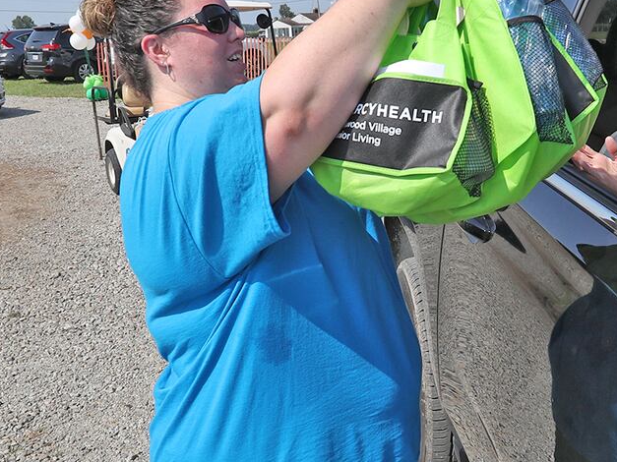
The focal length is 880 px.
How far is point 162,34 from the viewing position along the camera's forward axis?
1.57m

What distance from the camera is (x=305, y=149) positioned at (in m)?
1.28

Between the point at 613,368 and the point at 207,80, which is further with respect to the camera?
the point at 207,80

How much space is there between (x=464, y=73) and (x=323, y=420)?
68cm

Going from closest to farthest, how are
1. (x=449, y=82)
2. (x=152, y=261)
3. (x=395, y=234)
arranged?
(x=449, y=82) → (x=152, y=261) → (x=395, y=234)

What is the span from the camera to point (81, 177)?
10475mm

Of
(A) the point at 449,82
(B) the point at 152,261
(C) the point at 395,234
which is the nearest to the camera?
(A) the point at 449,82

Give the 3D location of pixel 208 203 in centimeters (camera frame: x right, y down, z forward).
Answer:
(-14, -4, 133)

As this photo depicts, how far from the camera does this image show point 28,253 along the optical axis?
23.3ft

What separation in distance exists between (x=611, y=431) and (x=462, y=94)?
56 centimetres

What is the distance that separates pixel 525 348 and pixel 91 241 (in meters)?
6.06

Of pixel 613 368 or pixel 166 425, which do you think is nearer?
pixel 613 368

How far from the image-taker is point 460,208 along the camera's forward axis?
1294 mm

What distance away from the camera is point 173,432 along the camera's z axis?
1660 millimetres

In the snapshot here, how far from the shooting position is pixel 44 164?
37.7 feet

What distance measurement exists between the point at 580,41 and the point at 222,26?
627 millimetres

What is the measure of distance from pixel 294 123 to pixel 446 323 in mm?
1339

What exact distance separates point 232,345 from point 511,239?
77 centimetres

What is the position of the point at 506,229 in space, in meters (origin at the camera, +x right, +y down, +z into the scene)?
(0.46, 0.00, 2.01)

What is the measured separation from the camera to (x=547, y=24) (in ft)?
4.27

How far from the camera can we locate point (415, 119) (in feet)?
4.00

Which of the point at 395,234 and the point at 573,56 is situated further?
the point at 395,234

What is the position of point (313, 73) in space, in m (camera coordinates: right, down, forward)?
(0.01, -0.22, 1.24)
